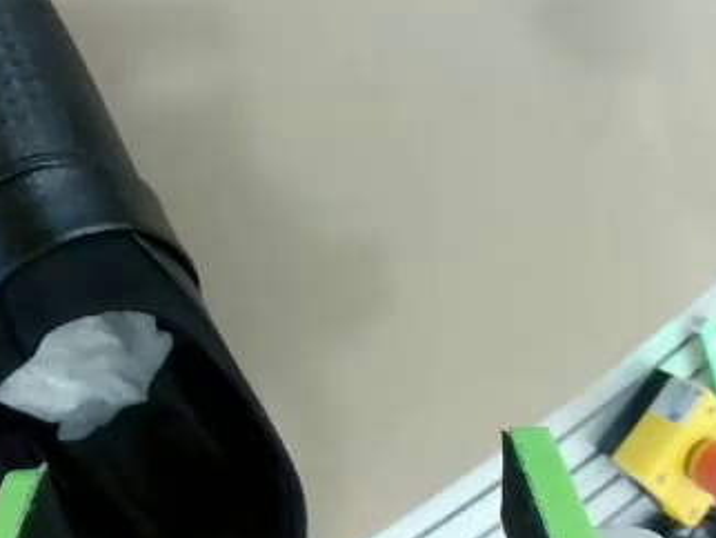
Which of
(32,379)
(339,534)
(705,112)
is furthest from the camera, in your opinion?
(705,112)

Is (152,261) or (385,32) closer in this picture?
(152,261)

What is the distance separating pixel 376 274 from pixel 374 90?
0.068m

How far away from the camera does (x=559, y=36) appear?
1.032 ft

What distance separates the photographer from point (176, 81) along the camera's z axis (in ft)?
0.859

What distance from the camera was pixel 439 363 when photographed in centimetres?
32.1

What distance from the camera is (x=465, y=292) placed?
31.9cm

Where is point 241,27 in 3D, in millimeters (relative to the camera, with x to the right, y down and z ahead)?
(-39, -83, 267)

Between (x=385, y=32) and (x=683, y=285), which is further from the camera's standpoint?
(x=683, y=285)

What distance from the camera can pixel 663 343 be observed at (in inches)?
21.49

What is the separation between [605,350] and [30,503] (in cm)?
28.5

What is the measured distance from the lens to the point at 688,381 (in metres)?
0.516

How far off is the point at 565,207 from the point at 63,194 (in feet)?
0.708

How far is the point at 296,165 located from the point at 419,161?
4.8 centimetres

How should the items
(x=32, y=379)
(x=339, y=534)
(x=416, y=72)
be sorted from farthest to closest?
(x=339, y=534) → (x=416, y=72) → (x=32, y=379)

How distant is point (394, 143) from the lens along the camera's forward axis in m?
0.296

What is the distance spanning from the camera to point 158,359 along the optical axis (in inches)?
7.58

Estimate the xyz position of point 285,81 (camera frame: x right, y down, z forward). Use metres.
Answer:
(-0.025, -0.066, 0.276)

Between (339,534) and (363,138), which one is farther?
(339,534)

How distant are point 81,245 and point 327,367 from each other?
143mm

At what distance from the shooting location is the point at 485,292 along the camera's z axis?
0.323m

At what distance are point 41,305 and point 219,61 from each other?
12.7 centimetres

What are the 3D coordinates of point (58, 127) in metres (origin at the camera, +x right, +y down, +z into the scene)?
(-0.075, -0.036, 0.192)
